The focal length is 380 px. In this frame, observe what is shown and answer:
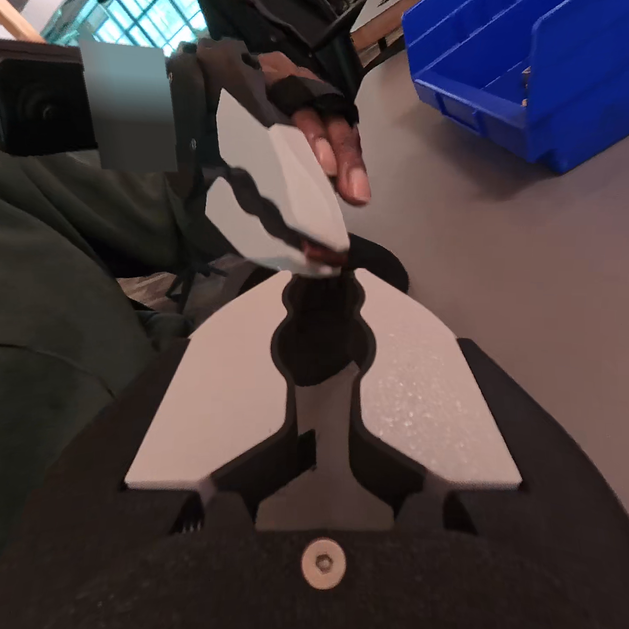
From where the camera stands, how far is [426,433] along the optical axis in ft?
0.235

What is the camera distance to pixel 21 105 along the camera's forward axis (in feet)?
0.516

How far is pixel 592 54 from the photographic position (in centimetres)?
18.9

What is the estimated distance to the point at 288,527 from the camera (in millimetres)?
208

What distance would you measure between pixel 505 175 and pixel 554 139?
56mm

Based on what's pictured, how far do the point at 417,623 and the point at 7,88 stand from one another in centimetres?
21.3

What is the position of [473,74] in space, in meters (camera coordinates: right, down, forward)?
(0.159, -0.241, 0.361)

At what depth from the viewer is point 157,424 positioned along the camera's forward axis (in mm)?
74

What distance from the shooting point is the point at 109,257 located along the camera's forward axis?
39.5 centimetres

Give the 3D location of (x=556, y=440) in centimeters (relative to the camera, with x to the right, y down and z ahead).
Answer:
(4.5, 2.3, 7.0)

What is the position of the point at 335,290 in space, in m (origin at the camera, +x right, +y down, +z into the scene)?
(0.017, -0.019, 0.278)

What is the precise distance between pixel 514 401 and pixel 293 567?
0.177 feet

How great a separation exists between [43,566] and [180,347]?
0.155ft

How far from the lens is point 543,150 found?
0.226 metres

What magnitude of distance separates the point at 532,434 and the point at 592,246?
7.20 inches

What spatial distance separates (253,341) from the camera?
94 mm

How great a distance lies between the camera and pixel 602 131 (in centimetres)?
22.5
